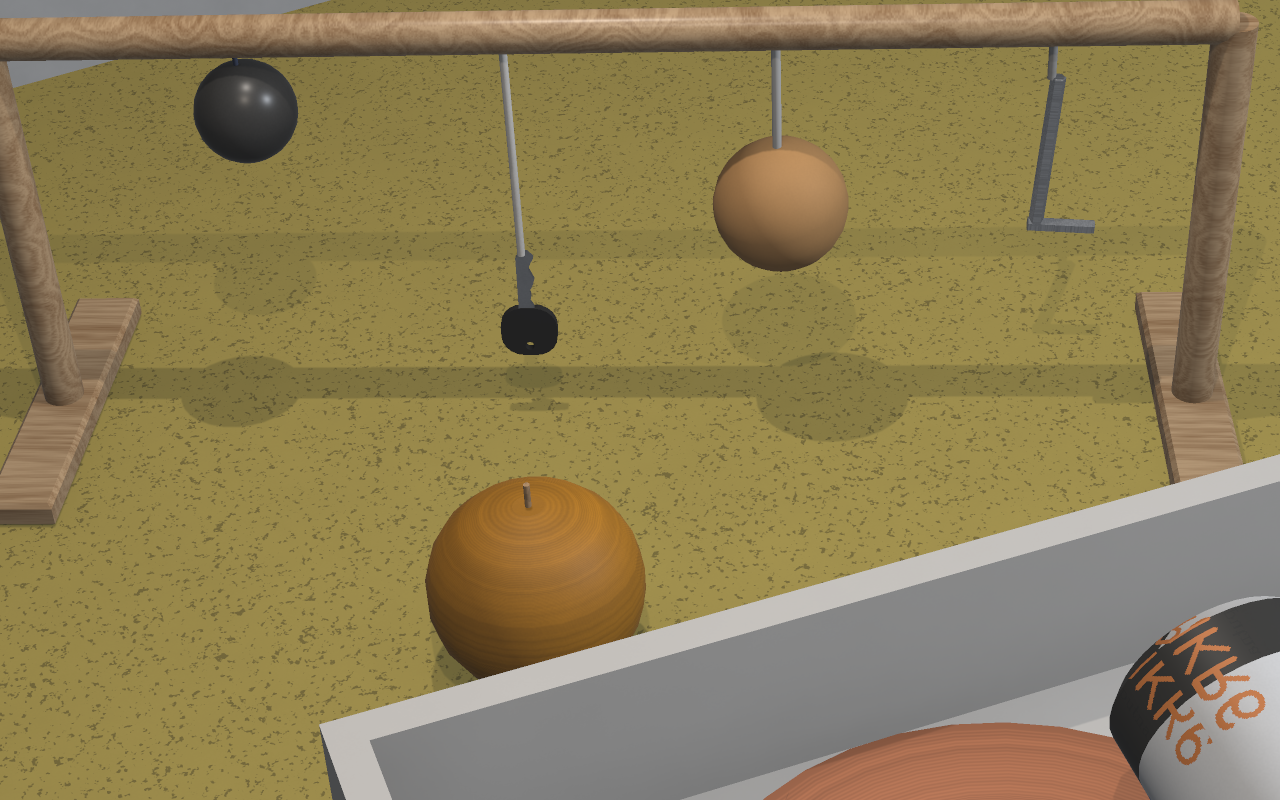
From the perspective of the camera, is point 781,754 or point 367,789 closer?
point 367,789

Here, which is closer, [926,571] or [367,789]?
[367,789]

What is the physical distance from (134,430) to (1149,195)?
0.514 m

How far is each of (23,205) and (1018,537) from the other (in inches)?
17.47

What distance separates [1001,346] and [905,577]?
0.871 ft

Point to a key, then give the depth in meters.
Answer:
(528, 317), 1.006 meters

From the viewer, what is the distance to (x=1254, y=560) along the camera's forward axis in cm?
87.8

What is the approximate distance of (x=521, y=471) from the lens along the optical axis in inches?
39.57

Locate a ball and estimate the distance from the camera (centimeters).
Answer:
[245, 111], 93.2 centimeters

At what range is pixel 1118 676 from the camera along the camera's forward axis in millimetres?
881

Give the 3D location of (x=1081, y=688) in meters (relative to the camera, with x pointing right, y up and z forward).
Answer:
(0.168, -0.110, 0.877)

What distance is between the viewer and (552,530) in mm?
853

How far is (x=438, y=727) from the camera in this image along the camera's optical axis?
0.778 meters

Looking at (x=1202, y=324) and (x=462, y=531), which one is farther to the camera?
(x=1202, y=324)

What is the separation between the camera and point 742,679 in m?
0.816

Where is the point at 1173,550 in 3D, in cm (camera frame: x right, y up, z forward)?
(19.9, -5.6, 85.8)

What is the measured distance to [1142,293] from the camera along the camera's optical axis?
3.516 ft

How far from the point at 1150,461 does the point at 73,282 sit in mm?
531

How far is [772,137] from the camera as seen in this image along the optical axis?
0.945 m
